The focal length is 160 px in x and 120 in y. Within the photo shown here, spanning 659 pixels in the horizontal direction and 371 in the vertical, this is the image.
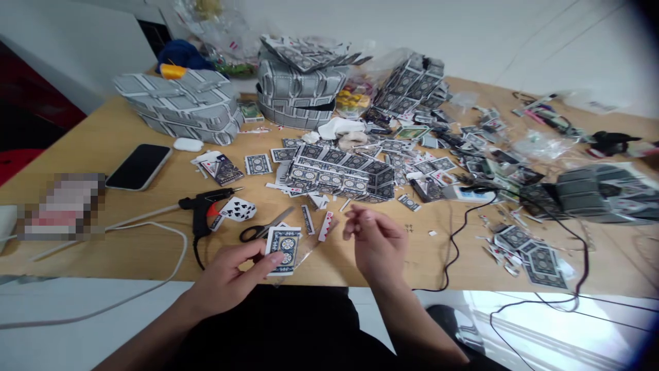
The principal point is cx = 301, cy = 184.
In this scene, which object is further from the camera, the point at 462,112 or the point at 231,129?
the point at 462,112

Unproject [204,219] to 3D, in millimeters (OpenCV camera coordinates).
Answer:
(-191, 91, 318)

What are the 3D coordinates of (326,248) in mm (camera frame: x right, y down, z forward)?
(55, 176, 338)

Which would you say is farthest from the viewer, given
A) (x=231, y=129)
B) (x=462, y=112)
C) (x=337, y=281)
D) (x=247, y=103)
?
(x=462, y=112)

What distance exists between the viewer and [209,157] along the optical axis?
392mm

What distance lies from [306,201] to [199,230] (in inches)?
8.96

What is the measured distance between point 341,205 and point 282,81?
0.382 m

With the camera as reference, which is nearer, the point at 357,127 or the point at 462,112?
the point at 357,127

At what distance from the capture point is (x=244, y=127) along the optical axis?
1.534ft

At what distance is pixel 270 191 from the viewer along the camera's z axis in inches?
15.11

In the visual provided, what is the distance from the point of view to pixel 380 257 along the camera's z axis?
0.210m

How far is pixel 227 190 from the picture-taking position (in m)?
0.343

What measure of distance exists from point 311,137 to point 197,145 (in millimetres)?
296

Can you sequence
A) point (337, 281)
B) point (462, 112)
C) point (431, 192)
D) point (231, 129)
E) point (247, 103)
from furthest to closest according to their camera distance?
1. point (462, 112)
2. point (247, 103)
3. point (431, 192)
4. point (231, 129)
5. point (337, 281)

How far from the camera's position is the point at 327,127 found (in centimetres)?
48.1

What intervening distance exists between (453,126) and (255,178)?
82.5 cm

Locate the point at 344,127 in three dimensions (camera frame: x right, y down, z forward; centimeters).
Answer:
(13.1, -22.9, 48.1)

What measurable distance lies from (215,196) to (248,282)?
21.9 centimetres

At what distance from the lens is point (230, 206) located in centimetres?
35.0

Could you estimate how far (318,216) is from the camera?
1.215ft

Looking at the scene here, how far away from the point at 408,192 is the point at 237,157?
0.480 meters

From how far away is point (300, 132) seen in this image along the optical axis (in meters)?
0.497

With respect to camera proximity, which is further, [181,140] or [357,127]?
[357,127]
